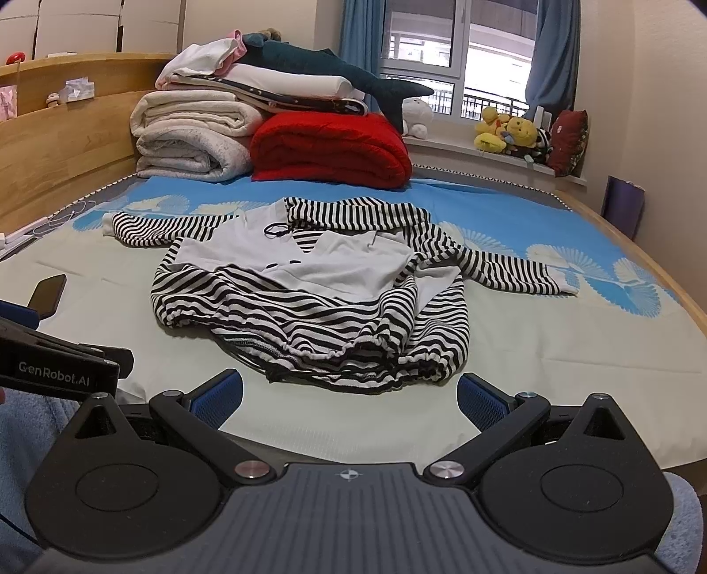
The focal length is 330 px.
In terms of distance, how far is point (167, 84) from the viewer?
1.009 m

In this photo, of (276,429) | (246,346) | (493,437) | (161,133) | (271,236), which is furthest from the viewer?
(161,133)

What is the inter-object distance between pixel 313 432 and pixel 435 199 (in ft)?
3.131

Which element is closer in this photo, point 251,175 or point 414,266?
point 414,266

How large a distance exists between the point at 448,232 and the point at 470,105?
1915 mm

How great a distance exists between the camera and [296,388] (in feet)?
1.147

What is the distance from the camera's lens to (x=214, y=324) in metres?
0.414

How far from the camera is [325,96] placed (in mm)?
1051

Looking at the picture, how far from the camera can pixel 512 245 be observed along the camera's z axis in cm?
78.4

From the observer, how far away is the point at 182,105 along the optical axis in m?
1.035

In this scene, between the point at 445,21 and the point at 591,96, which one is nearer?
the point at 591,96

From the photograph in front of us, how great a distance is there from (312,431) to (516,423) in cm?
26.5

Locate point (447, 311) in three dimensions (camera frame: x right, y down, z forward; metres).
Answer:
(0.142, 0.022, 0.480)

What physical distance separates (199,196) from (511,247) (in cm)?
95.3

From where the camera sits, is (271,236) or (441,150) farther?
(441,150)

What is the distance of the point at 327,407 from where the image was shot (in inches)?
13.03

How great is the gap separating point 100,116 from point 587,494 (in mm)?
1573

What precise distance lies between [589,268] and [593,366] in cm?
45.6

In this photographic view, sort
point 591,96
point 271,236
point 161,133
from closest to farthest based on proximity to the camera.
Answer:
point 271,236
point 161,133
point 591,96

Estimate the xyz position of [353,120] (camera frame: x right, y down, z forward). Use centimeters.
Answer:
(0.1, -63.1, 105.0)

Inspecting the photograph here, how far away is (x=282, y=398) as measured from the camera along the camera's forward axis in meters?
0.336

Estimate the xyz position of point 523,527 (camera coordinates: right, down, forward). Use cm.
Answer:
(2.7, 3.7, 3.8)

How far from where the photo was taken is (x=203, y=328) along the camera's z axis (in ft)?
1.385
